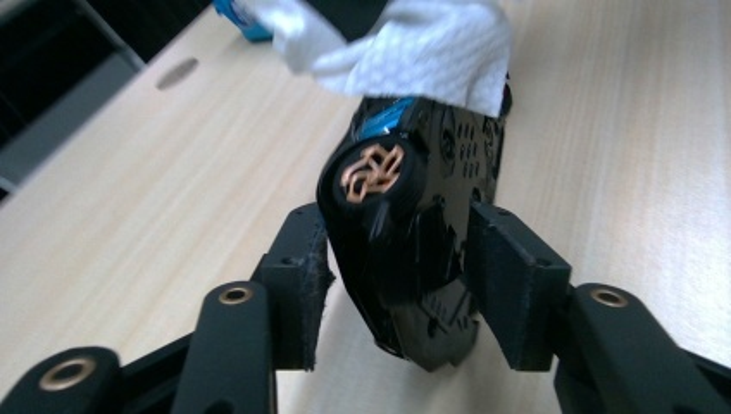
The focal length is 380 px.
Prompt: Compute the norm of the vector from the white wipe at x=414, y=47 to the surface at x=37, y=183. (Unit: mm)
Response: Approximately 408 mm.

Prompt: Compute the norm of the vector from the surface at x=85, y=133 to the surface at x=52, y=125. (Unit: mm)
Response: Approximately 1592 mm.

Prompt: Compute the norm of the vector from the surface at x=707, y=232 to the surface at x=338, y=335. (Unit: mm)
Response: Approximately 125 mm.

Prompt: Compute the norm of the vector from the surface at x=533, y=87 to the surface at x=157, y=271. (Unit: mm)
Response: Approximately 216 mm.

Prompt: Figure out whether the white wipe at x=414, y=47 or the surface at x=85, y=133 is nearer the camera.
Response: The white wipe at x=414, y=47 is closer.

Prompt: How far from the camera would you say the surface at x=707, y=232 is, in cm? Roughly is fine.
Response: It's roughly 11 cm from the lens.

